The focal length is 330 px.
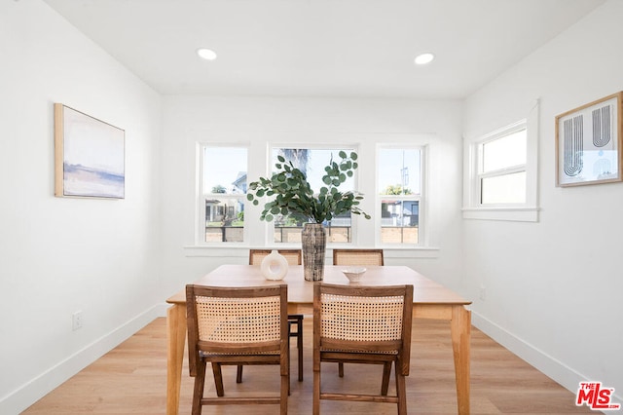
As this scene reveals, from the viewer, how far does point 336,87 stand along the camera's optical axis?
11.2 feet

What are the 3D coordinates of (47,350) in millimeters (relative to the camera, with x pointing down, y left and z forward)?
(939, 1740, 2141)

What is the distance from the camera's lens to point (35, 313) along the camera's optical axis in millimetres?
2057

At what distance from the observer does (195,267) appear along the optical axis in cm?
371

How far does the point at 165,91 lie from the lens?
11.8 ft

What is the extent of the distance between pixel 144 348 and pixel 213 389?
1004 millimetres

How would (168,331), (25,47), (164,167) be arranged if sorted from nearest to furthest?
1. (168,331)
2. (25,47)
3. (164,167)

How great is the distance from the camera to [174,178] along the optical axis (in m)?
3.71

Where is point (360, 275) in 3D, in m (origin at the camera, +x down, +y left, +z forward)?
(0.41, -0.30, 1.98)

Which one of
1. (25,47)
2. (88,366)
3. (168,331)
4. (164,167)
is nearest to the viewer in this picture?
(168,331)

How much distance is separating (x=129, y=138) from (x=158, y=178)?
64cm

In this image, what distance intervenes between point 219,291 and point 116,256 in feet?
6.47

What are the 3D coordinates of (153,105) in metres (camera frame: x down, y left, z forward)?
(-1.11, 1.73, 3.55)

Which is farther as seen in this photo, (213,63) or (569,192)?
(213,63)

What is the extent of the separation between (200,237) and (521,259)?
129 inches

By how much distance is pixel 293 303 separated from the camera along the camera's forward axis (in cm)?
163

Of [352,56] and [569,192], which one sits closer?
[569,192]

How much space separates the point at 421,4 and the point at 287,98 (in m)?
1.93

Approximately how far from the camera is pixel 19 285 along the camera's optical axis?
1.95 m

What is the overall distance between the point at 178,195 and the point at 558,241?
11.9ft

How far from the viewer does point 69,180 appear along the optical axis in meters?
2.30

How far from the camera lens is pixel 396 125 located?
12.4ft

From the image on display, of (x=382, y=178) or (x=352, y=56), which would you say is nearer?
(x=352, y=56)
